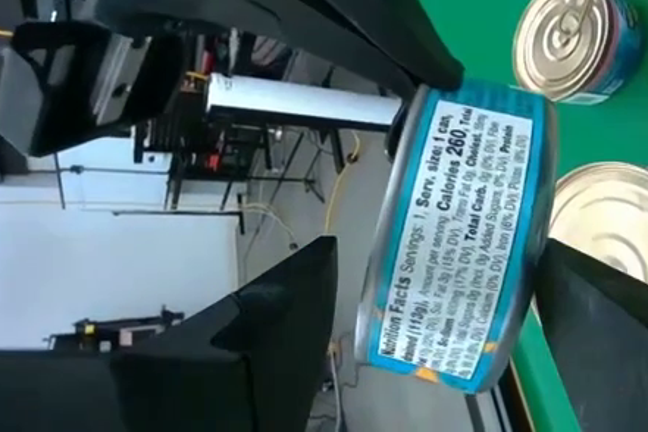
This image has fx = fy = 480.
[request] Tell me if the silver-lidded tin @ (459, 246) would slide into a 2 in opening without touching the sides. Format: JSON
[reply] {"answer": true}
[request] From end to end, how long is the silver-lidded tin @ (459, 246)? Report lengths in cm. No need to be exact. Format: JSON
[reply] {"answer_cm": 6}
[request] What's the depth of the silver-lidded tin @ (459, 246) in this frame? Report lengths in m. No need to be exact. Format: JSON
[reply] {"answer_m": 0.08}
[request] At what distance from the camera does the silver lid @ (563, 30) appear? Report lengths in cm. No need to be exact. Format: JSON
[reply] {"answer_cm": 32}
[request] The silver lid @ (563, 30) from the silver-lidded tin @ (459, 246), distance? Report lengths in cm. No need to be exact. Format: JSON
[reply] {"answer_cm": 28}
